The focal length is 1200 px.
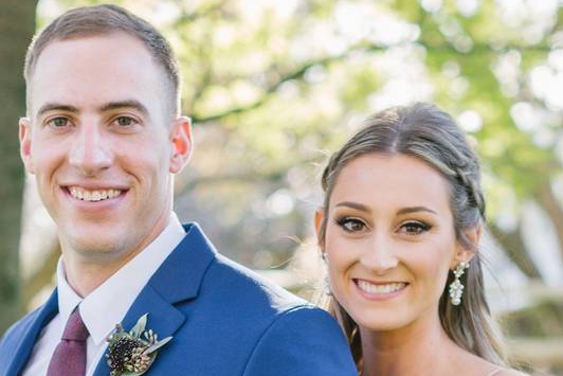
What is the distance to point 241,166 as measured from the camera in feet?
41.2

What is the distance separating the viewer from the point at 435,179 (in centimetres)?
311

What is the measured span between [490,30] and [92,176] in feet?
20.2

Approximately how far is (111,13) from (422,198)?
0.97 m

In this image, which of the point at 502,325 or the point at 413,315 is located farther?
the point at 502,325

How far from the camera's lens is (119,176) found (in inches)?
99.2

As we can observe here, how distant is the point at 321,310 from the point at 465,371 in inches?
36.3

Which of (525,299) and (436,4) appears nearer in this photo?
(436,4)

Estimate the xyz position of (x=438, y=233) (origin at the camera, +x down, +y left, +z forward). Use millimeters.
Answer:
(117, -404, 3086)

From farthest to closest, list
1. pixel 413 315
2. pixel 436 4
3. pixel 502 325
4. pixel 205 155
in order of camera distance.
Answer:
pixel 205 155
pixel 436 4
pixel 502 325
pixel 413 315

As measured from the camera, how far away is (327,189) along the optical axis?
3.26m

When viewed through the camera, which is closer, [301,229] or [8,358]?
[8,358]

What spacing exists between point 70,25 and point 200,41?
19.3ft

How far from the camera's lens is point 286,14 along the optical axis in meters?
8.90

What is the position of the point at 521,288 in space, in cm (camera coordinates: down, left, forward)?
(96, -228, 1147)

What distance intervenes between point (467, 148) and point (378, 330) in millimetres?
560

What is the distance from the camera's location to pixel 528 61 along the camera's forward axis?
7.46 m

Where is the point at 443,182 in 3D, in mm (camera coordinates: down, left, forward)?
(-14, -424, 3128)

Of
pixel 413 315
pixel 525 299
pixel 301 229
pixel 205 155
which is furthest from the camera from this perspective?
pixel 301 229

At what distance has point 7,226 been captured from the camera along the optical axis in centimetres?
364

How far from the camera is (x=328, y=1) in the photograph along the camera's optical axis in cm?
868

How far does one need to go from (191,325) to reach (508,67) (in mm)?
7166

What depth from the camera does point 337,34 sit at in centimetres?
879
